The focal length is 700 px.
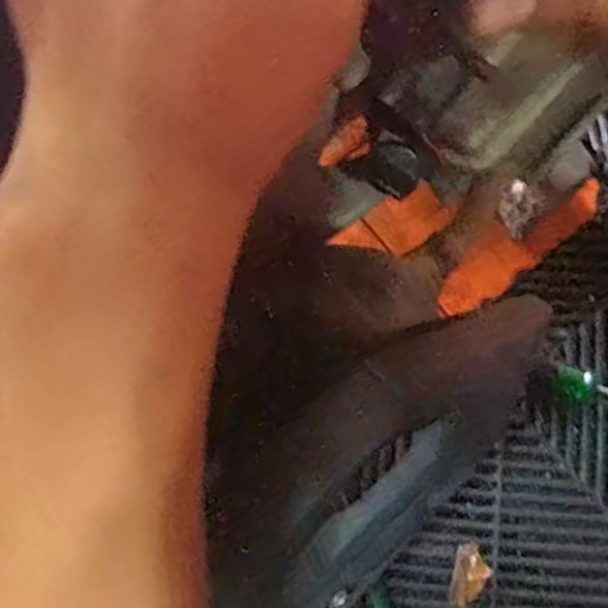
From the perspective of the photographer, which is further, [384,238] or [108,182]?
[384,238]

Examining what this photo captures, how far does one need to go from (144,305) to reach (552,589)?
55.9 cm

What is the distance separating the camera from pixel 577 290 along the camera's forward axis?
642mm

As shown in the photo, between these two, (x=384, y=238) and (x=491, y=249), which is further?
(x=491, y=249)

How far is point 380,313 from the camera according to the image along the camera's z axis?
0.393 meters

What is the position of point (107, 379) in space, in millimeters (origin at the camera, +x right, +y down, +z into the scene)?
(-44, 17, 161)

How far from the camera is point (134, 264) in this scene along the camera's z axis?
6.25 inches

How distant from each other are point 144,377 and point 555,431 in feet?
1.740

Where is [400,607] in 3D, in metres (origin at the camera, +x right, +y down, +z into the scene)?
(0.082, 0.256, 0.590)

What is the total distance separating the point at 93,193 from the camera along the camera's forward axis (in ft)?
0.504

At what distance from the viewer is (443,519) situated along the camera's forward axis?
0.609 meters

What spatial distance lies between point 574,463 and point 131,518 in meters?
0.531

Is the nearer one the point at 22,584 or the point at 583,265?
the point at 22,584

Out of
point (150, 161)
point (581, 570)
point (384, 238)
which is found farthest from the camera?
point (581, 570)

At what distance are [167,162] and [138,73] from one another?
19 mm

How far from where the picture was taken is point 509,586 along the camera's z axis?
59.9cm

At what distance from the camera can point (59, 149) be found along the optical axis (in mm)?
157

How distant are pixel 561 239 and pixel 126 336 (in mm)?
566

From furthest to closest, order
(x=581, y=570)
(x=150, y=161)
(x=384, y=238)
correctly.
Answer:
(x=581, y=570) → (x=384, y=238) → (x=150, y=161)

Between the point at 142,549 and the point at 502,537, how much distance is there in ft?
1.665

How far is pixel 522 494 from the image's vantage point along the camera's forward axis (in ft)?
2.011

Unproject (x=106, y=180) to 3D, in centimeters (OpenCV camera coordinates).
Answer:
(-4.2, -2.6, 15.3)

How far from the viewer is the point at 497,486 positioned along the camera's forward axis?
2.019 ft
